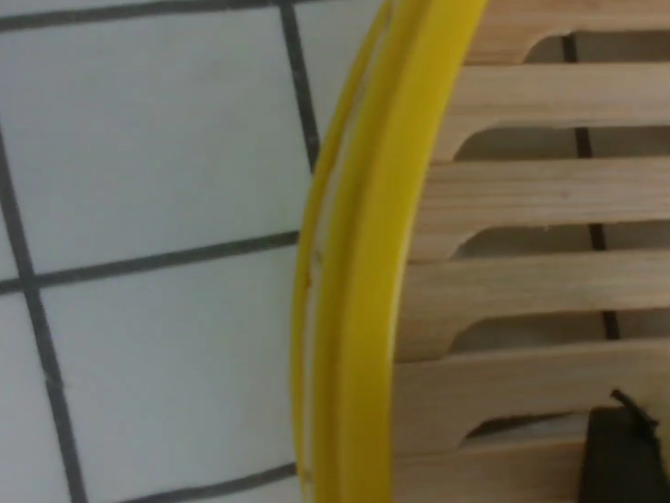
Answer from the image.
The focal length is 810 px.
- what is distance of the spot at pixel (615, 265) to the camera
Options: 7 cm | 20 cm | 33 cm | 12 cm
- 12 cm
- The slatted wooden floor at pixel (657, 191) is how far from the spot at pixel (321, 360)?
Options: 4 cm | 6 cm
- 6 cm
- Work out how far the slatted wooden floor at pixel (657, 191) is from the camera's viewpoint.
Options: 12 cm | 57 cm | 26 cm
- 12 cm
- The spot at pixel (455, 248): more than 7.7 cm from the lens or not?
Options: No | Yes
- Yes
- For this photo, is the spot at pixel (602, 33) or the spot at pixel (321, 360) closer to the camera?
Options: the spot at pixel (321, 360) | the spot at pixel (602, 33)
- the spot at pixel (321, 360)
